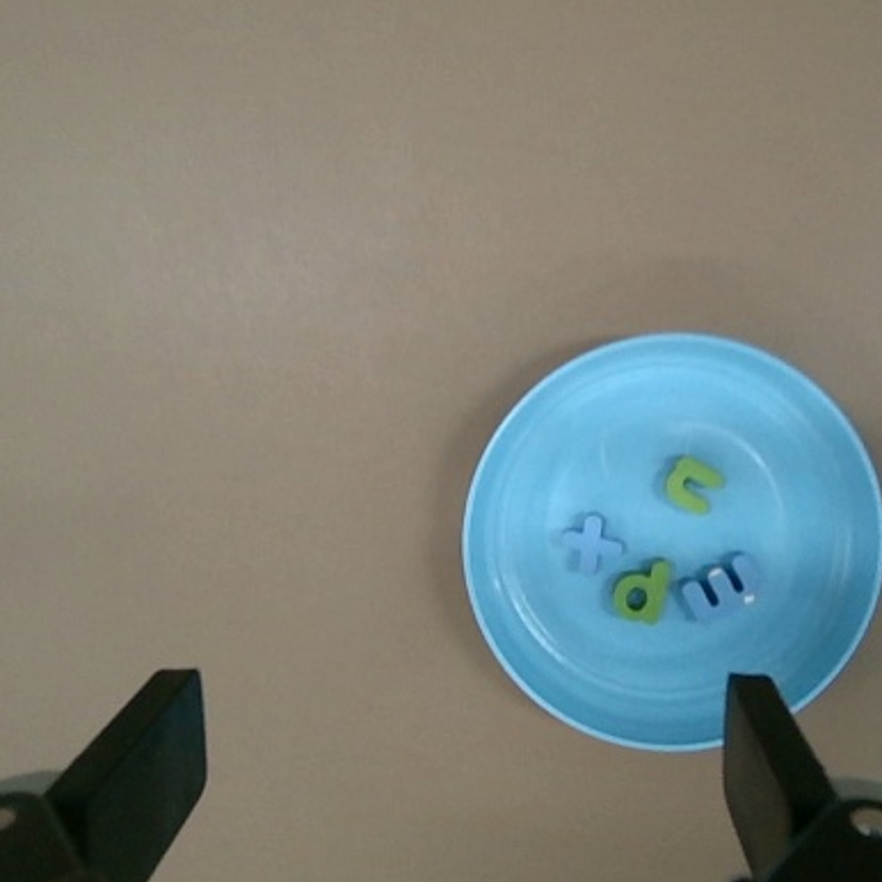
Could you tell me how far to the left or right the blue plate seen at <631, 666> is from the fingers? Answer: right by 0.066 m
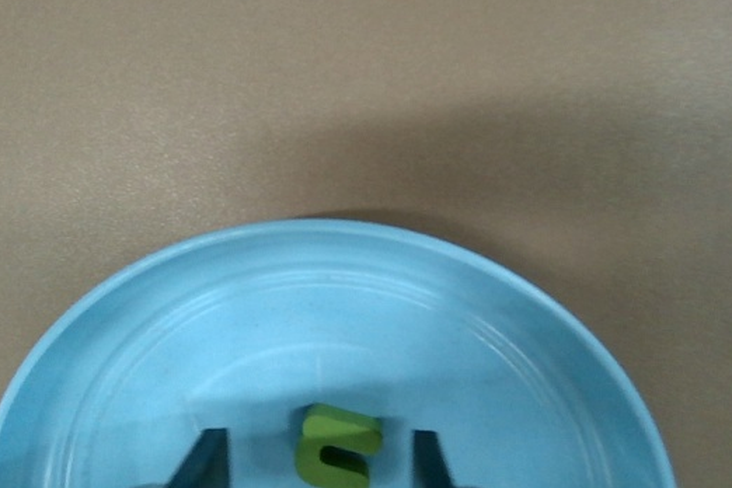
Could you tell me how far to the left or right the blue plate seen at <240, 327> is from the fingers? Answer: left by 0.023 m
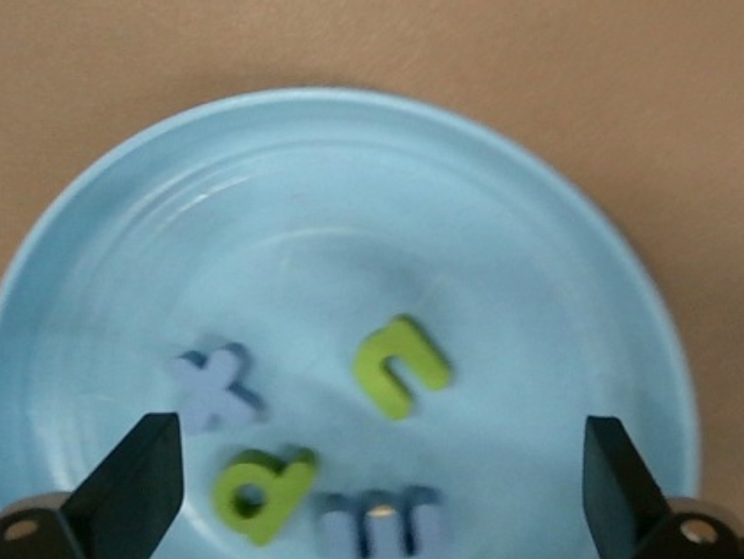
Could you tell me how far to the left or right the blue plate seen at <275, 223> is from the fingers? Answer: left by 0.034 m
